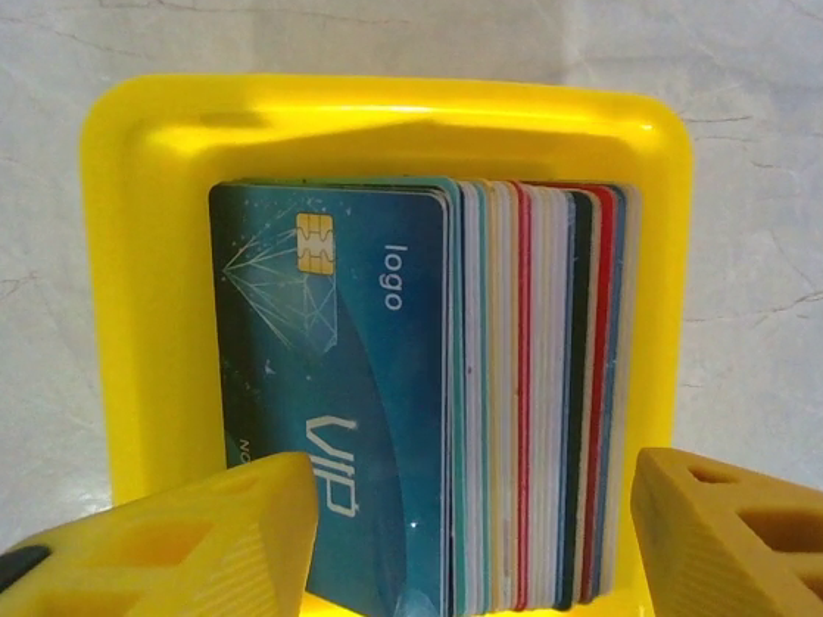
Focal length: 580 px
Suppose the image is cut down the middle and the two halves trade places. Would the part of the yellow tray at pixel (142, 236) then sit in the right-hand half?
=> yes
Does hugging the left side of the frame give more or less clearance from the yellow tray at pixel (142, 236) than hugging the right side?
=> less
